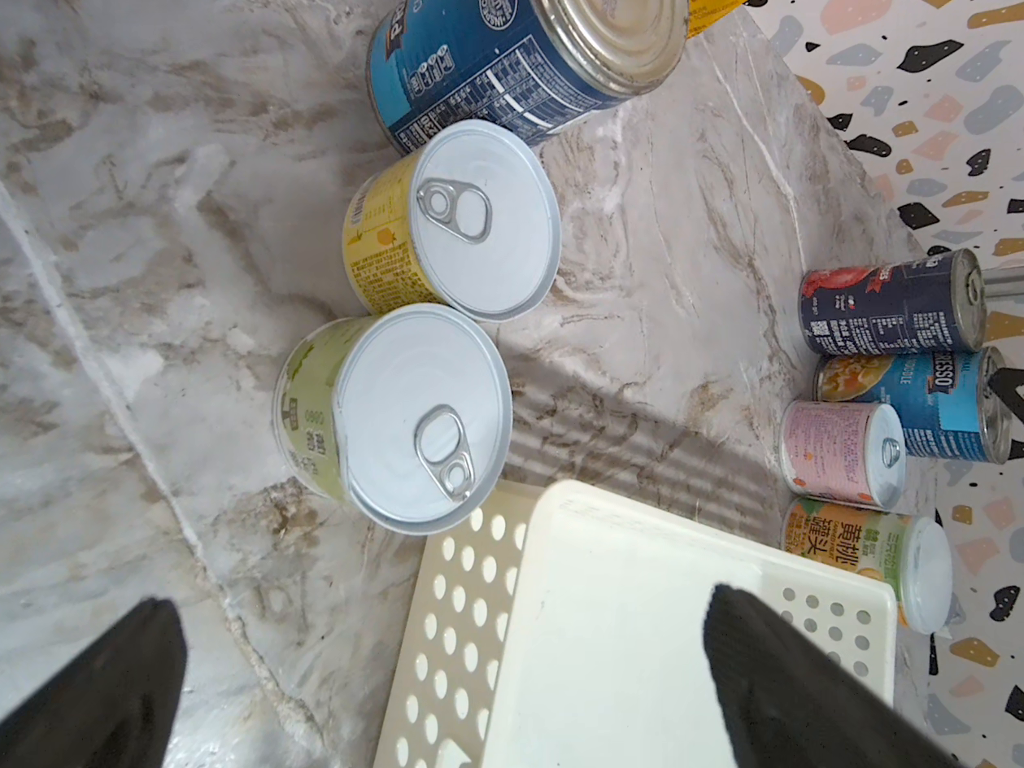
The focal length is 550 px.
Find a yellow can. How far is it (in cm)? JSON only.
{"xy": [451, 233], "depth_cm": 20.5}
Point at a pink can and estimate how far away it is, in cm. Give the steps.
Pixel: (842, 443)
Edges: (781, 453), (905, 457)
Apparent size = sqrt((905 - 781)^2 + (457 - 453)^2) = 124 px
Actual size ≈ 9.5 cm
Distance = focal length * actual size / apparent size = 550 * 9.5 / 124 = 42.1 cm
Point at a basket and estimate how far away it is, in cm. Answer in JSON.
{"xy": [598, 704], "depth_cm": 31.1}
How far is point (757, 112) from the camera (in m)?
0.470
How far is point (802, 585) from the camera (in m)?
0.378
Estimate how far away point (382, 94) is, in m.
0.242
